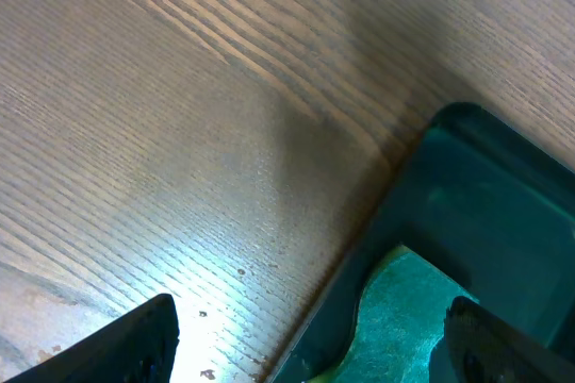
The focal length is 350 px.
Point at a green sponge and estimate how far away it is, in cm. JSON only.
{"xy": [410, 293], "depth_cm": 22.3}
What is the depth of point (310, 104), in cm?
24.8
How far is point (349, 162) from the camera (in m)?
0.250
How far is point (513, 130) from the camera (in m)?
0.243
